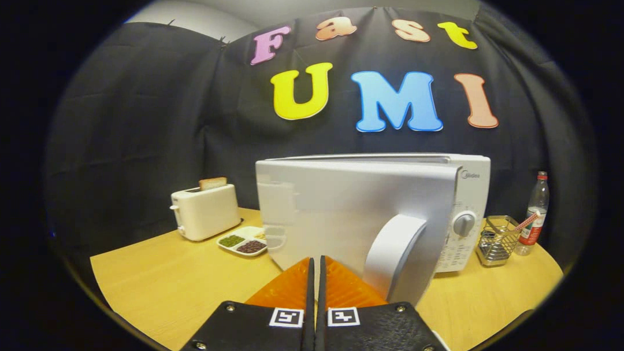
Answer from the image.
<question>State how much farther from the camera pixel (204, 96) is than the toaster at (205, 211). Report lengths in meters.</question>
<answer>Approx. 0.393 m.</answer>
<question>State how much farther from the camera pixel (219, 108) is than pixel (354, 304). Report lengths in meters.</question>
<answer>Approx. 0.840 m.</answer>
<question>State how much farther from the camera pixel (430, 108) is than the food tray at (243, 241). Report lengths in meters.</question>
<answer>Approx. 0.104 m.</answer>
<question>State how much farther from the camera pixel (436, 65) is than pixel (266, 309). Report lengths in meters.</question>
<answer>Approx. 0.474 m.</answer>
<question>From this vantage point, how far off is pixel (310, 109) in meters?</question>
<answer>Approx. 0.750 m.</answer>
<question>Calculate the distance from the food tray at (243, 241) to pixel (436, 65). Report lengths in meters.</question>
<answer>Approx. 1.034 m.</answer>
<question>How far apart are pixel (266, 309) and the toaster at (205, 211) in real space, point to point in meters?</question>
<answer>Approx. 0.528 m.</answer>
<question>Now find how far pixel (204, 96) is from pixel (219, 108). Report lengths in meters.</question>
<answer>Approx. 0.153 m.</answer>
